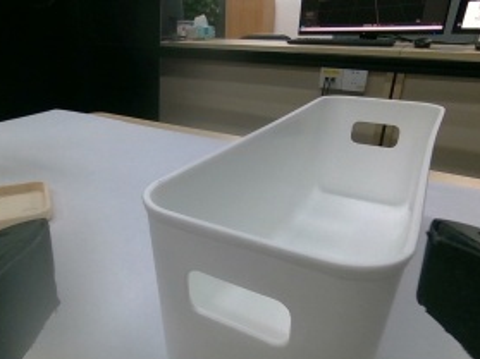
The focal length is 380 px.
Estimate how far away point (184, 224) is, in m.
0.13
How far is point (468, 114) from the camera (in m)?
1.26
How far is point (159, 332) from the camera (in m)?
0.21
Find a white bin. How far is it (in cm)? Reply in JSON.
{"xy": [286, 219], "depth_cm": 31.4}
